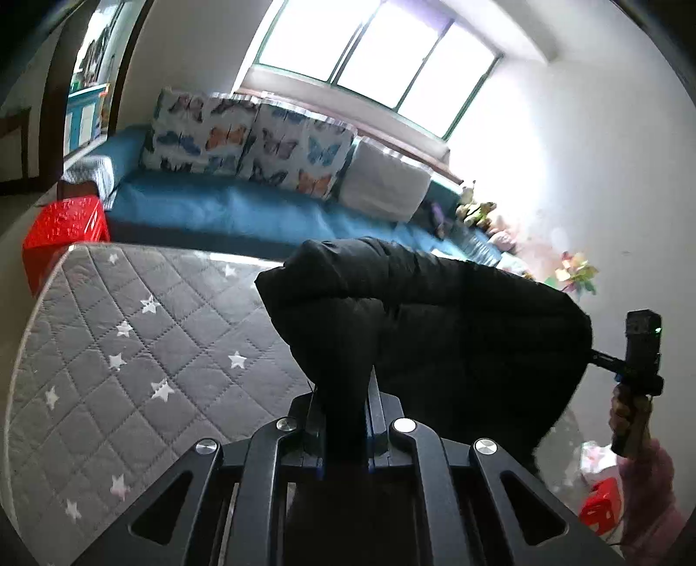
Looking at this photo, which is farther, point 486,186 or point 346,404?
point 486,186

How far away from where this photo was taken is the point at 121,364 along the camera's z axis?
0.218 meters

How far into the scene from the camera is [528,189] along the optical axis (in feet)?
5.199

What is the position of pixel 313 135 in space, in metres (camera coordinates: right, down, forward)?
(-0.182, -0.899, 1.219)

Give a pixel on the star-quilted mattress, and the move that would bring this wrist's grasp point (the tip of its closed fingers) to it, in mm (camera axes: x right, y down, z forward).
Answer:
(130, 348), offset (-256, 18, 106)

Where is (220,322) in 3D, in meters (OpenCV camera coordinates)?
(-0.168, 0.025, 0.326)

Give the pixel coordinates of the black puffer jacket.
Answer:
(435,330)

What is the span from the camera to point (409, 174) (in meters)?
1.563

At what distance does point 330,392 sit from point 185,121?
1.458 meters

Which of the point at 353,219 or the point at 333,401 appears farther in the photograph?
the point at 353,219

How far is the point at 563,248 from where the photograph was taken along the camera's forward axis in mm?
1358

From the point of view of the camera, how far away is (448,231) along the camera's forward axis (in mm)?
1983

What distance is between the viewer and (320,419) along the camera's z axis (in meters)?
0.084

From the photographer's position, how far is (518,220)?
168.3 centimetres

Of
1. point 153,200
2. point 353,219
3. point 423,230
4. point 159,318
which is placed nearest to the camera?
point 159,318

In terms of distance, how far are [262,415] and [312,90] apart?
2193 millimetres

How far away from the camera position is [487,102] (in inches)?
71.96

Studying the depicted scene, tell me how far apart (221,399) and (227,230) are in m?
0.791

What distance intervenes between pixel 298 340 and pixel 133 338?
0.935 feet
